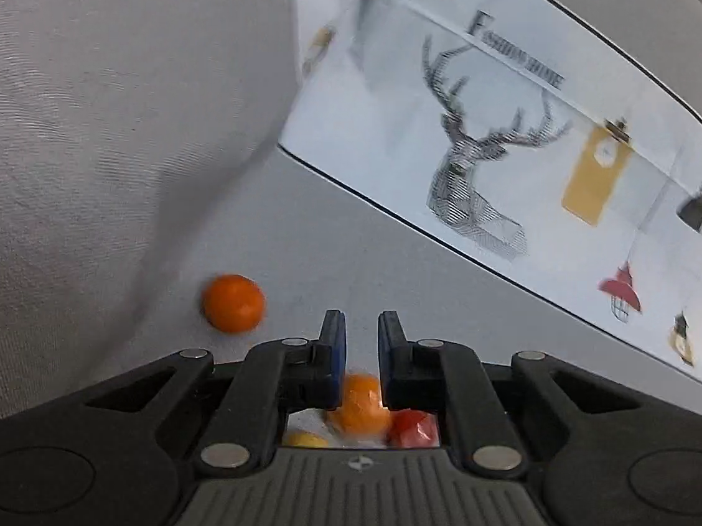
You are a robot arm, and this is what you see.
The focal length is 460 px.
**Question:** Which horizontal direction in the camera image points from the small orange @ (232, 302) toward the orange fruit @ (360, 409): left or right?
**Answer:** Right.

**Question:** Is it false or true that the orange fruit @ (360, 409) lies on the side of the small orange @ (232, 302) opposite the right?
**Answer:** False.

